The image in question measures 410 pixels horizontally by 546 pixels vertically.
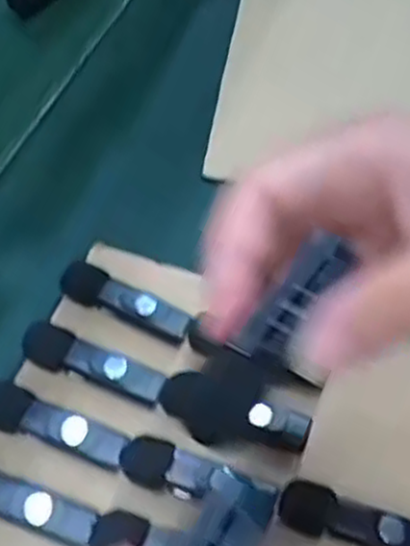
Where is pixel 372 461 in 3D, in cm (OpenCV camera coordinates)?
(7.6, 8.5, 35.2)

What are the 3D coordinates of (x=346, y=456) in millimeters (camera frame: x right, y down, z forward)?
(65, 82, 354)

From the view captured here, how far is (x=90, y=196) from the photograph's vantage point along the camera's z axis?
0.407 metres

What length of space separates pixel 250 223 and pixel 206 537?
7.7 cm

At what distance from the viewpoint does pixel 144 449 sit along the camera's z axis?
329 mm

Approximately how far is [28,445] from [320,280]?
0.578ft

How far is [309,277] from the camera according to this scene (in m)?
0.206

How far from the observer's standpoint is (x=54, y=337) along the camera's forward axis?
352mm

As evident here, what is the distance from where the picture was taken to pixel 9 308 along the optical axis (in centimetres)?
38.7

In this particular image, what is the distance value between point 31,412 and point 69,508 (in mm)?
44

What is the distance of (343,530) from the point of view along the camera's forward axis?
1.007 feet

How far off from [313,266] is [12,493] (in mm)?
174

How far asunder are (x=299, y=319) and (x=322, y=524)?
14.2cm

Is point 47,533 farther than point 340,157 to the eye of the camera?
Yes

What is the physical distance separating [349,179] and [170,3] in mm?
375

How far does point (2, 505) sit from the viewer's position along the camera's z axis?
1.036 feet

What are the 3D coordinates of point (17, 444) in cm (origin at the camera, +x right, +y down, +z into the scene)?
(-7.6, 6.9, 33.2)

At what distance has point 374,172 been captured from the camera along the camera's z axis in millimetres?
210

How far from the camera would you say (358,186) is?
0.208 metres
